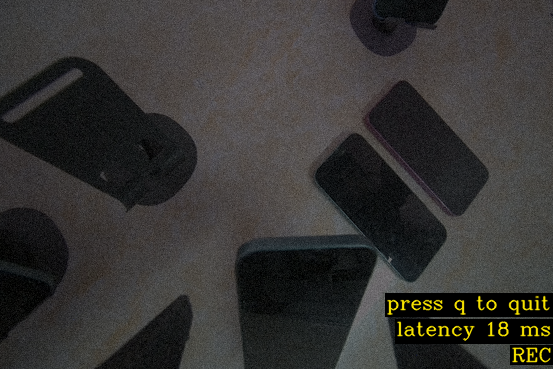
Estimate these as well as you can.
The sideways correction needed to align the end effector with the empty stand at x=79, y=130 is 12.2 centimeters left.
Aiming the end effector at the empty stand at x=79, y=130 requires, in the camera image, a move up.
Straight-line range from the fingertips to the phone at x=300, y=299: 2.2 centimeters.
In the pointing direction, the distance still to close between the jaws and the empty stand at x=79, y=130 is 6.4 centimeters.
